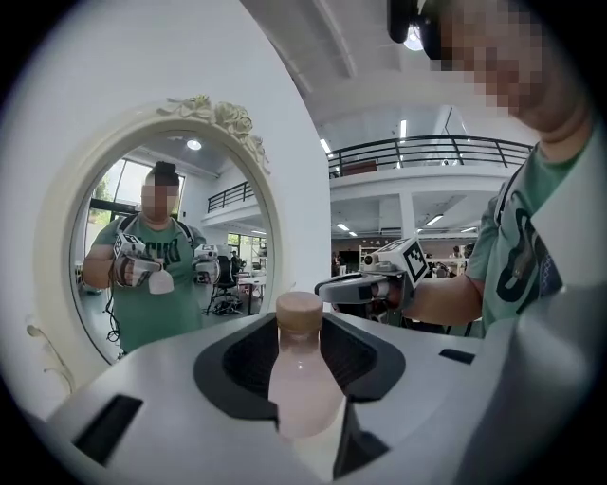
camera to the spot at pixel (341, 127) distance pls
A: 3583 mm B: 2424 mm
A: 3583 mm
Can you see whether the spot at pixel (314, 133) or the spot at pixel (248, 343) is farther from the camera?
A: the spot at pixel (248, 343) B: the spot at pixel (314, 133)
B: the spot at pixel (314, 133)
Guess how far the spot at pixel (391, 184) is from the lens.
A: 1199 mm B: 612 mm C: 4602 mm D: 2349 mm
D: 2349 mm
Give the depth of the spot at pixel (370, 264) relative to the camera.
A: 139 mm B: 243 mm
B: 243 mm
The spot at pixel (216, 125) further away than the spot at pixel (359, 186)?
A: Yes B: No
B: No
